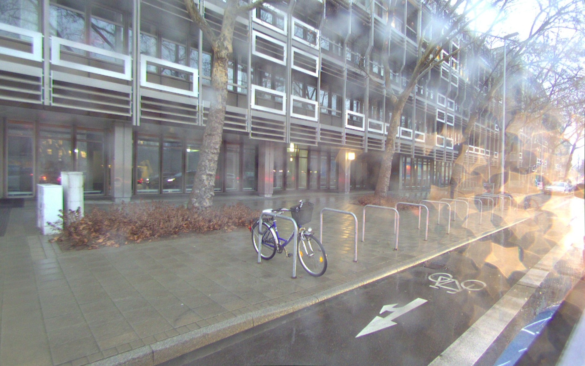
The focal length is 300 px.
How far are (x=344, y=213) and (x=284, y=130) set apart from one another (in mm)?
6085

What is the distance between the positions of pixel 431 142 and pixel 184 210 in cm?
2948

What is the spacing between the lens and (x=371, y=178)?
95.0 feet

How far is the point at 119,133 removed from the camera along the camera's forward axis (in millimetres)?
11850

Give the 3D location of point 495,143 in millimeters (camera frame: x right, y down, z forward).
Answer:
(32151, -5360, 47078)

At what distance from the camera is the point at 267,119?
16.4m

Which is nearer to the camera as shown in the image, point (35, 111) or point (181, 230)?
point (181, 230)

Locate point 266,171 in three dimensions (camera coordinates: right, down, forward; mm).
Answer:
(-1240, -449, 16928)

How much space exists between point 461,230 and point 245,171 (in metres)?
16.9

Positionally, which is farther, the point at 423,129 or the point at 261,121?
the point at 423,129

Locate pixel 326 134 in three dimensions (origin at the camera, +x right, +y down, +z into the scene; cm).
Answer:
(249, -285, 1970)

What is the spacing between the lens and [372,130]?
2158 cm

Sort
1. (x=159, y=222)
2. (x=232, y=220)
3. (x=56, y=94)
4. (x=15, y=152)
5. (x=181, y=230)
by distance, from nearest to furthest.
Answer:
1. (x=159, y=222)
2. (x=181, y=230)
3. (x=232, y=220)
4. (x=56, y=94)
5. (x=15, y=152)

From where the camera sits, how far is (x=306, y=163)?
23.6m

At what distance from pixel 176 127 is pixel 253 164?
10097 millimetres

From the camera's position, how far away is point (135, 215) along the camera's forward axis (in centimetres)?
642

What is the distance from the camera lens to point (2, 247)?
520cm

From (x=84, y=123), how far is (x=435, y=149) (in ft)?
92.0

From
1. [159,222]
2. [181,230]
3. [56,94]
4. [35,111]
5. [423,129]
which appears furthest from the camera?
[423,129]

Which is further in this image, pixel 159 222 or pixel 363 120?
pixel 363 120

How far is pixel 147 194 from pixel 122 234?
9745 mm

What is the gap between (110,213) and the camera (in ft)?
23.1

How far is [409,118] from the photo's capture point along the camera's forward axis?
2780 centimetres
